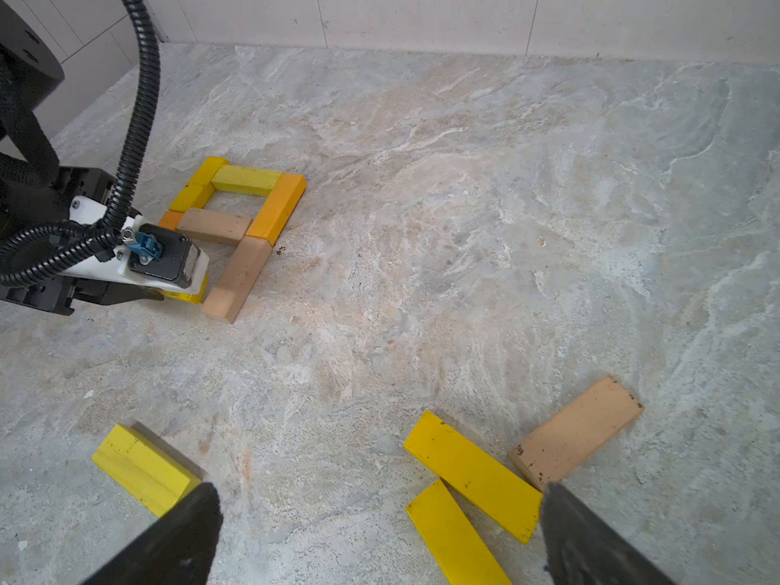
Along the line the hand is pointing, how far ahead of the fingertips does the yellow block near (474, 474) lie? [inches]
3.5 inches
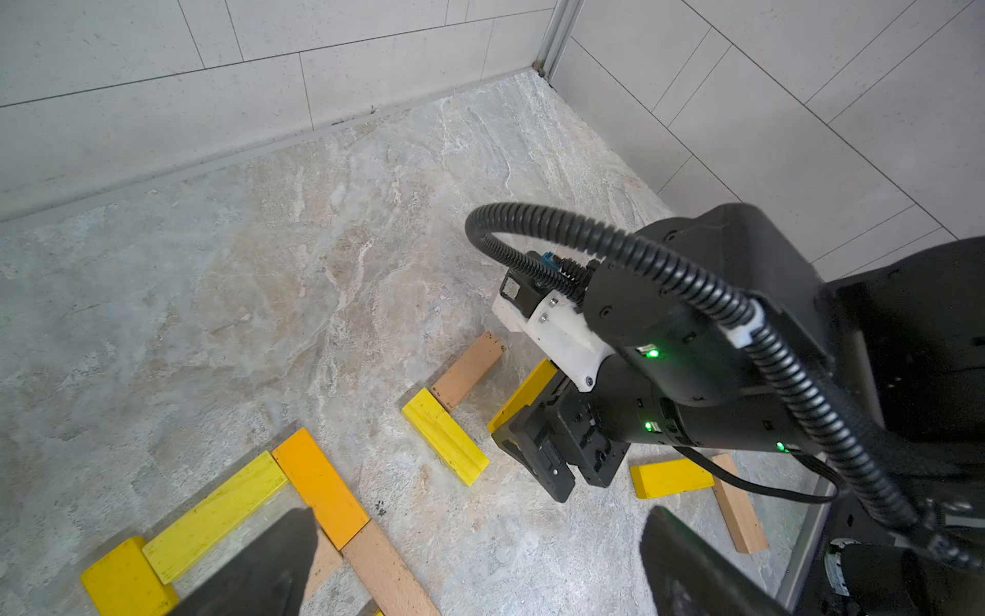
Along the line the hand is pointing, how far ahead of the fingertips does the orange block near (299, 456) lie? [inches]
5.4 inches
